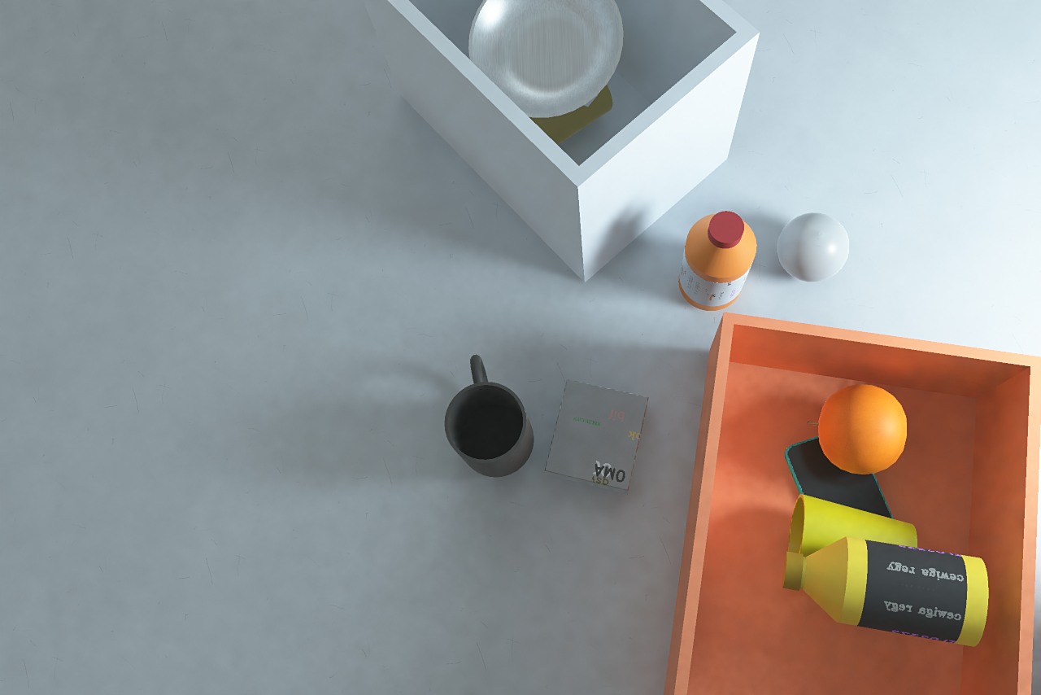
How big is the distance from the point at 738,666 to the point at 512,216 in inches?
19.27

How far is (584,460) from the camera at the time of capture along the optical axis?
34.31 inches

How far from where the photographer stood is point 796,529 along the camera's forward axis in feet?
2.810

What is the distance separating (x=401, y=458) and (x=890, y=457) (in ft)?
1.475

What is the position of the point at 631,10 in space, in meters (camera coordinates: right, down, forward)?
(0.105, -0.318, 0.884)

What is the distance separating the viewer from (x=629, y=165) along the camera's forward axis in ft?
2.568

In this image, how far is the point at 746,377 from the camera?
90.4 cm

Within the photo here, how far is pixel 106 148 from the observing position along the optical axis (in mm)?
1044

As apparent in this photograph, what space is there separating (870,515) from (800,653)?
13.9 cm

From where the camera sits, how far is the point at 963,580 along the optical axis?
71.7 centimetres

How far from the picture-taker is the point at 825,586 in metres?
0.743

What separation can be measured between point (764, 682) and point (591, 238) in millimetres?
425

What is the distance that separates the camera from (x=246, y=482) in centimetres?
92.3

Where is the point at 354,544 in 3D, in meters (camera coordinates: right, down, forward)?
(-0.160, 0.189, 0.896)

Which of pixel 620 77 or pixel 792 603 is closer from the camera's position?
pixel 792 603

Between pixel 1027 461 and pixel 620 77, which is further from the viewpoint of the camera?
pixel 620 77

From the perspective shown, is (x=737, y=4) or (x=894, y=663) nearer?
(x=894, y=663)
